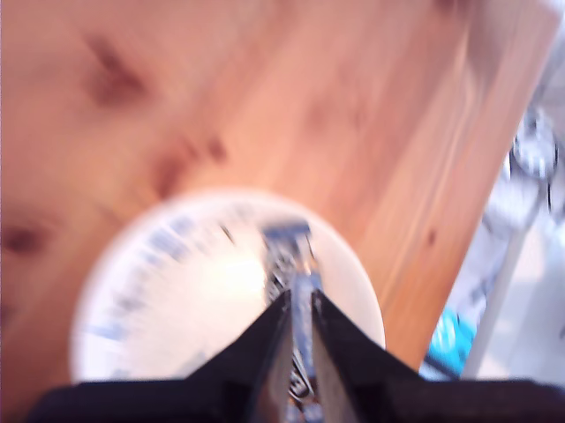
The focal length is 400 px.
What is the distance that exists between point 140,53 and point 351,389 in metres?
0.27

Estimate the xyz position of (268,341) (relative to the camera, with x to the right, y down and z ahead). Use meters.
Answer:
(-0.005, 0.030, 0.095)

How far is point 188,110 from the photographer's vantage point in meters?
0.28

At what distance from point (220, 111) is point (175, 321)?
0.481 feet

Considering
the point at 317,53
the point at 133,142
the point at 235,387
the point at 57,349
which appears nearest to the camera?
the point at 235,387

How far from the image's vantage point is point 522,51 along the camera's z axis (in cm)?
36.1

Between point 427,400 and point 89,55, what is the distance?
0.30m

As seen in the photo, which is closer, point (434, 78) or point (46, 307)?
point (46, 307)

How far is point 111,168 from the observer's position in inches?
10.35

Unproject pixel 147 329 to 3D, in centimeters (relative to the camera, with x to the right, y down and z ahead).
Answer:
(-8.6, 6.9, 24.5)

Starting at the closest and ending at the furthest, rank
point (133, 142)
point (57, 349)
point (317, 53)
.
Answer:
point (57, 349)
point (133, 142)
point (317, 53)

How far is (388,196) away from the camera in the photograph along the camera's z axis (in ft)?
1.00

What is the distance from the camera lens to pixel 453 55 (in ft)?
1.12

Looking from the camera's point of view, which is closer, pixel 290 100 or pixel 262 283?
pixel 262 283

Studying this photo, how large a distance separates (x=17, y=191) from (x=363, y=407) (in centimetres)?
25.8

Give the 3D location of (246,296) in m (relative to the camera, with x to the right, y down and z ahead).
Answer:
(-0.027, 0.053, 0.262)

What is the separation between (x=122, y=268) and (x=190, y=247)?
42 mm

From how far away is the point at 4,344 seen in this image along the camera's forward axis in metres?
0.23

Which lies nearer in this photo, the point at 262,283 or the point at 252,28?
the point at 262,283

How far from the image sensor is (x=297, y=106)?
0.30 m

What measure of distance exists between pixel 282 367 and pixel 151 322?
0.16 meters

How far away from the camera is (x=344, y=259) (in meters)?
0.26

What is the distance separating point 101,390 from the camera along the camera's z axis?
5.7 centimetres
